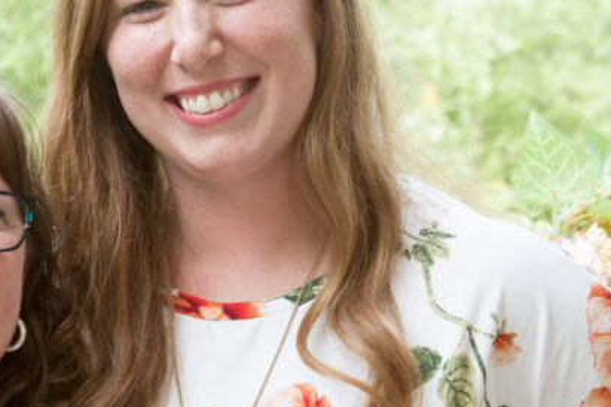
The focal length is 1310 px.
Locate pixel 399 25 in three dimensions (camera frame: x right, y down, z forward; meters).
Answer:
(0.71, -1.35, 10.19)

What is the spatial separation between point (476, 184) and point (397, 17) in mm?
8495

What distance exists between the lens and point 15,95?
1735 mm

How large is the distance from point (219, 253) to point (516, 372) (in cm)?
43

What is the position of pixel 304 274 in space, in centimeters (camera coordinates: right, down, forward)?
(0, 9, 171)

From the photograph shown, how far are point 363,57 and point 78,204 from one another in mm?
439

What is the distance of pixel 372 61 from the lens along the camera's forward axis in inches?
71.1

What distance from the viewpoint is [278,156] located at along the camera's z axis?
5.70 ft

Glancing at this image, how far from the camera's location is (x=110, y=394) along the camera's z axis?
1634 mm

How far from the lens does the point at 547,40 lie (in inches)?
540

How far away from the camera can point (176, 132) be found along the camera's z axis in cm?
166

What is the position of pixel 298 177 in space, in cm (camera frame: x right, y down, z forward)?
(-1, -3, 175)

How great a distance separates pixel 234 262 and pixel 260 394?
0.66 ft

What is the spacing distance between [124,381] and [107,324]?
0.30ft

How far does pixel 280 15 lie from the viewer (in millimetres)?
1663

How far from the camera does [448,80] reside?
414 inches

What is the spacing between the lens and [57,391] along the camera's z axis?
1705 millimetres

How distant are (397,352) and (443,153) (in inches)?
19.5
